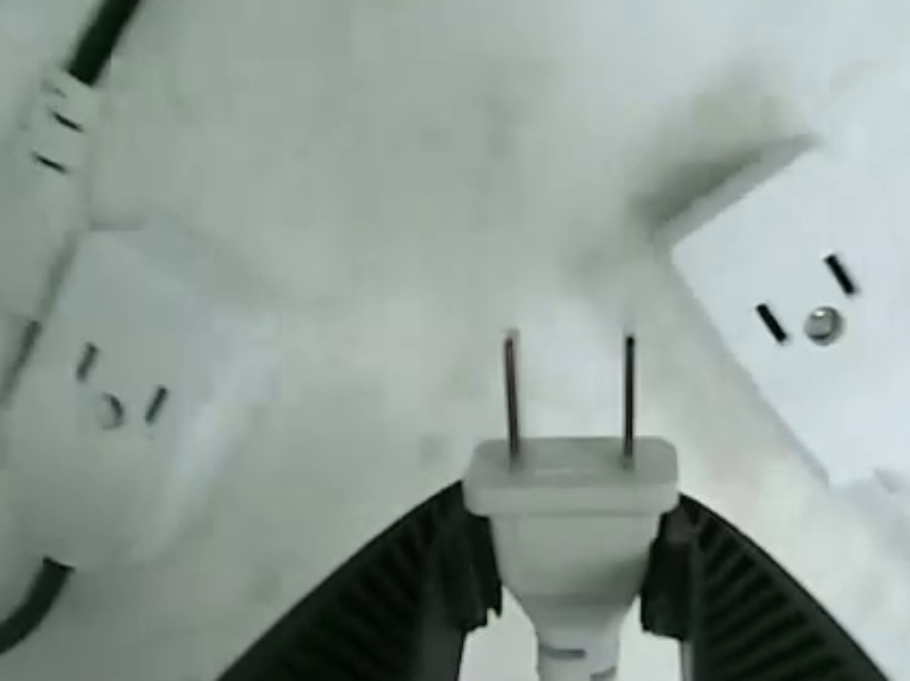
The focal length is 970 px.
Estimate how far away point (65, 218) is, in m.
0.163
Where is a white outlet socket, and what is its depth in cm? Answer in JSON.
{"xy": [868, 346], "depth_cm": 16.2}
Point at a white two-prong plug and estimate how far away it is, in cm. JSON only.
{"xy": [571, 494], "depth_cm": 12.2}
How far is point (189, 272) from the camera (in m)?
0.164
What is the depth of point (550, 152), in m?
0.157
